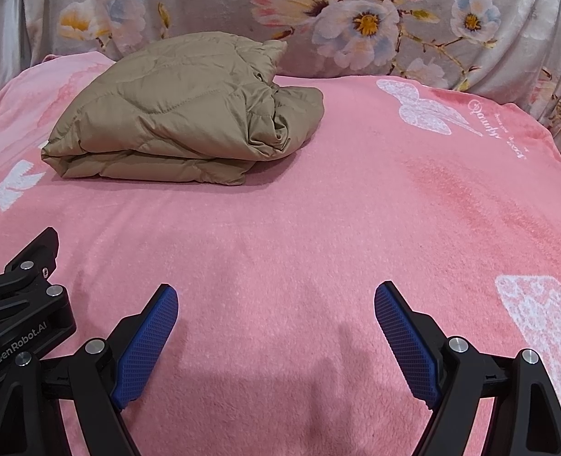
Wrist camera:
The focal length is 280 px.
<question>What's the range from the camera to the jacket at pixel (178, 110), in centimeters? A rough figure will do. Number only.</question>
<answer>22</answer>
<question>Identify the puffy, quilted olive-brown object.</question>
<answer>It is a folded, padded textile item, which looks like a puffer jacket.</answer>
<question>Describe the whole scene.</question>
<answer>A folded, puffy olive-brown textile item rests on a soft pink cover with white printed designs. Floral fabric hangs behind it, and black gripper fingers with blue pads reach in from the bottom of the view.</answer>
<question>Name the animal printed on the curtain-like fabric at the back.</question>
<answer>The fabric at the back is printed with flowers, and no animal is visible on it.</answer>
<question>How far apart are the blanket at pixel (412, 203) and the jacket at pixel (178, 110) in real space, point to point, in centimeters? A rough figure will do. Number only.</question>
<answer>23</answer>
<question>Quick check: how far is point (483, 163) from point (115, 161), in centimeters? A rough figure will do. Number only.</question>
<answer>49</answer>
